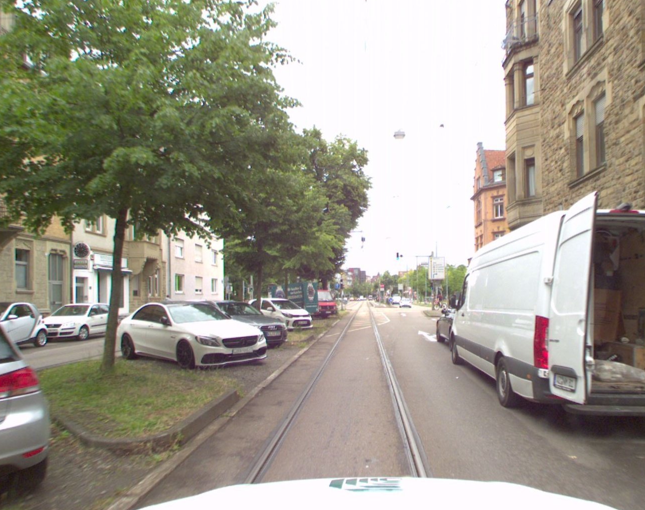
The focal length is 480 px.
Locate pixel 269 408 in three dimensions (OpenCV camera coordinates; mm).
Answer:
(-703, 2079, 6566)

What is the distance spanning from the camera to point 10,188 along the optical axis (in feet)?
24.9

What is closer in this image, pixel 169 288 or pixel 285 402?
pixel 285 402

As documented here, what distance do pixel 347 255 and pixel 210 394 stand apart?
89.7 ft

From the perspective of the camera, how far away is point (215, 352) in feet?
33.1

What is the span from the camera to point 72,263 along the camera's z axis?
1029 inches

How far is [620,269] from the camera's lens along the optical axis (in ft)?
22.4

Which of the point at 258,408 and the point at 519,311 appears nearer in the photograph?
the point at 519,311

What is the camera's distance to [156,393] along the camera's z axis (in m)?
6.84

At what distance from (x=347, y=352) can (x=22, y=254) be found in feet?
58.0

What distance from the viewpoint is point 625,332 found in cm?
667

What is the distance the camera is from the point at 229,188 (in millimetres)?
7984

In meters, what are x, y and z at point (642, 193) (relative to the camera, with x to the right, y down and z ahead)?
(7.66, -1.45, 11.07)

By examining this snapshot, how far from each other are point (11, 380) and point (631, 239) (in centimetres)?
719

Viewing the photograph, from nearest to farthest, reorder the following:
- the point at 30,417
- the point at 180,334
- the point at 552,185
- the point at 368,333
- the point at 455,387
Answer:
the point at 30,417 → the point at 455,387 → the point at 180,334 → the point at 552,185 → the point at 368,333

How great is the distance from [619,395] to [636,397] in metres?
0.20

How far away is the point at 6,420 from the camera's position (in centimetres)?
350

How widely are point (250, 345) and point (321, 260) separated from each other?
1421 cm

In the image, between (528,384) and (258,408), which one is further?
(258,408)

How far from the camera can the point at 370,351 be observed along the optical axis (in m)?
13.3

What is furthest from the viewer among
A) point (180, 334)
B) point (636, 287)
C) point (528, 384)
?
point (180, 334)

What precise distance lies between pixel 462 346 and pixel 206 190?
18.9ft

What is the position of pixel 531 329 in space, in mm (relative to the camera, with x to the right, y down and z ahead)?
(2433, 848, 5351)
